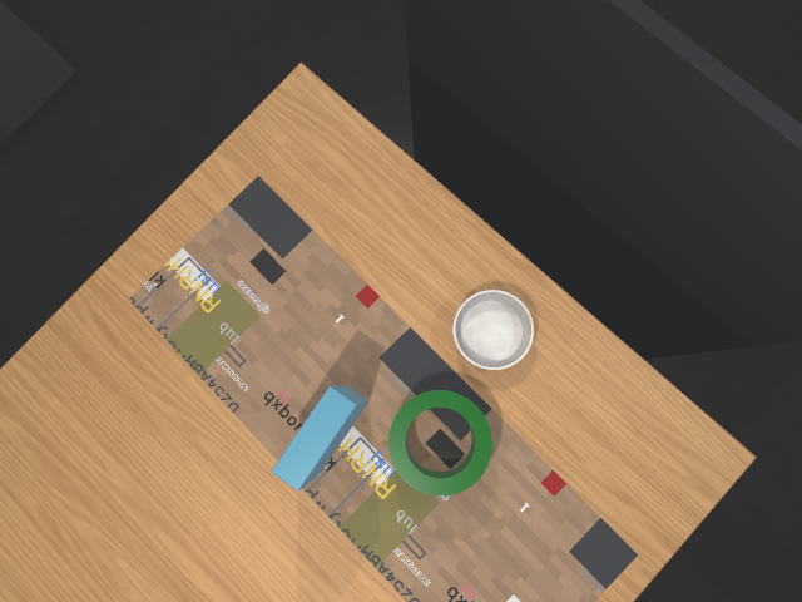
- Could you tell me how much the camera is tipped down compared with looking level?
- Approximately 82°.
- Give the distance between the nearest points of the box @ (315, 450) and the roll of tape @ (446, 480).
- Approximately 3.7 cm.
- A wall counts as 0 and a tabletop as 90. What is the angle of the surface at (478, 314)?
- Approximately 89°.
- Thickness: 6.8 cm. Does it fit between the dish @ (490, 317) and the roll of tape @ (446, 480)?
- No.
